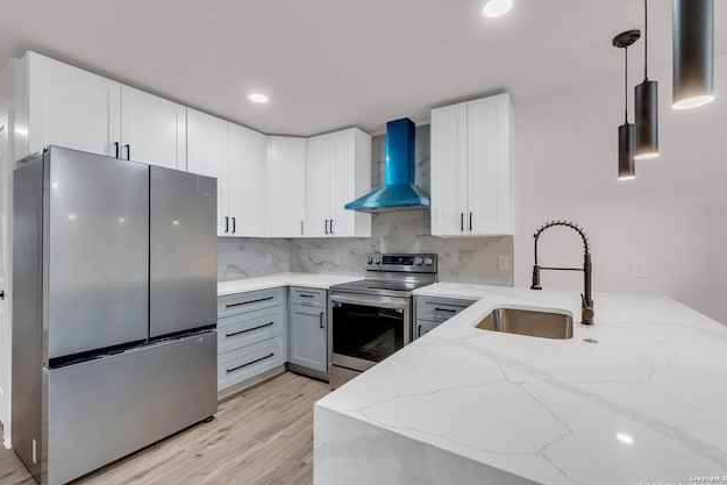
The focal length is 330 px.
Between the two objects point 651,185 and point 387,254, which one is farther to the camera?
point 387,254

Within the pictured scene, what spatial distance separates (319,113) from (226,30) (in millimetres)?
1164

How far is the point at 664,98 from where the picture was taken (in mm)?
2143

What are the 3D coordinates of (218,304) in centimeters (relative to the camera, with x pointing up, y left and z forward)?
(-47, 110, 250)

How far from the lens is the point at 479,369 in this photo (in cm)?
93

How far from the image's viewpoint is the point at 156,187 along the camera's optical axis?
2031 mm

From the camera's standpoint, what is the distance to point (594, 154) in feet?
7.75

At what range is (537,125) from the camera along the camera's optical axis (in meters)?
2.57

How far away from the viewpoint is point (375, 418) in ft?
2.19

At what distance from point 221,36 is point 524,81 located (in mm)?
1959

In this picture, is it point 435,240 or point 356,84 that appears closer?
point 356,84

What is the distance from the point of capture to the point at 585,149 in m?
2.40

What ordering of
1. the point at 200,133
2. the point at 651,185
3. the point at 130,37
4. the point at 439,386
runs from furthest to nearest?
the point at 200,133 → the point at 651,185 → the point at 130,37 → the point at 439,386

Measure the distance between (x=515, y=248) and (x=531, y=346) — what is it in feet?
5.56

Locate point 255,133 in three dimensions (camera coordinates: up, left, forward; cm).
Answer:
(108, 106, 324)

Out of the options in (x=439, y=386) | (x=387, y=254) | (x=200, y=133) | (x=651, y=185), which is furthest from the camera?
(x=387, y=254)

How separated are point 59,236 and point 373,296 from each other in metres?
1.94

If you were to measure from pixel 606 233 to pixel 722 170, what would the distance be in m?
0.69

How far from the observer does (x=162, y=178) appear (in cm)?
206

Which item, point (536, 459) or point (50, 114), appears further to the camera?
point (50, 114)

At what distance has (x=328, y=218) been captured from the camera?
329 cm

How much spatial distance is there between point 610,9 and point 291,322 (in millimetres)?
3041

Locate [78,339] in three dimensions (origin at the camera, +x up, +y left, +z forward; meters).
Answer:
(-0.50, 1.47, 1.71)
